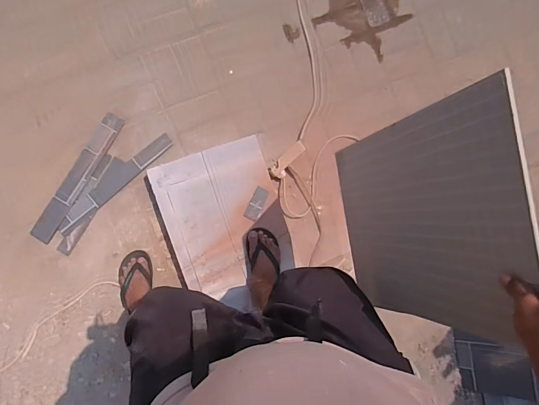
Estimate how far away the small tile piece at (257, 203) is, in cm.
132.1
